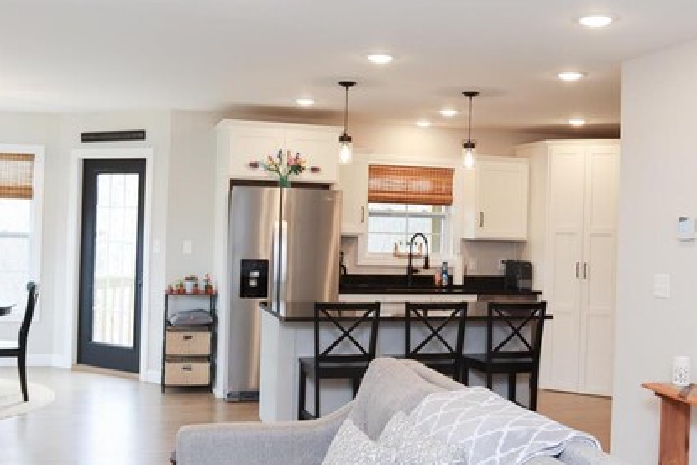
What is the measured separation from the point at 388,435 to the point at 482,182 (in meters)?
5.27

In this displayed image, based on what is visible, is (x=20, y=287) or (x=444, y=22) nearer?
(x=444, y=22)

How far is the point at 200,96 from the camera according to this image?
251 inches

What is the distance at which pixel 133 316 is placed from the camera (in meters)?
7.54

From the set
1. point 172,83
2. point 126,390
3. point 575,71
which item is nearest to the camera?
point 575,71

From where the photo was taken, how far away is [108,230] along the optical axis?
7723 millimetres

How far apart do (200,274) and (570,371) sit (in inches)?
135

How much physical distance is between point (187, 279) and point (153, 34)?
10.6ft

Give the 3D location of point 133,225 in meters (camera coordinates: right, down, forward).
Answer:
(-2.03, -0.06, 7.58)

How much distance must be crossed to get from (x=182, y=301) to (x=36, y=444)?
2209 mm

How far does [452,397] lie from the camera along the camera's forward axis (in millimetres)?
2479

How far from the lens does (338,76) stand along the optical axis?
5308 mm

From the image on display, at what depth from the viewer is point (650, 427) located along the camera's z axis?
4.20m

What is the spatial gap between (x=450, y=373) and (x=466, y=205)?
283 cm

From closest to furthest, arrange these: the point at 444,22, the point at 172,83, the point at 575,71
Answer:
1. the point at 444,22
2. the point at 575,71
3. the point at 172,83

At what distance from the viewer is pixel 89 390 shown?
22.2ft

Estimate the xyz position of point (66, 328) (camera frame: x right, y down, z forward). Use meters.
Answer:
(-2.73, 0.93, 7.81)

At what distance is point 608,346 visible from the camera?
690 cm

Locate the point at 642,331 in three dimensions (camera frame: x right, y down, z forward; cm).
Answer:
(159, 54, 428)

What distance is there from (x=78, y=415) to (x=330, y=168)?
9.08 feet

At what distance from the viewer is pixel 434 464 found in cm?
214

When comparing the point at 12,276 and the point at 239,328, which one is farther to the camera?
the point at 12,276

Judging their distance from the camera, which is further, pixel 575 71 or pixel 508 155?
pixel 508 155
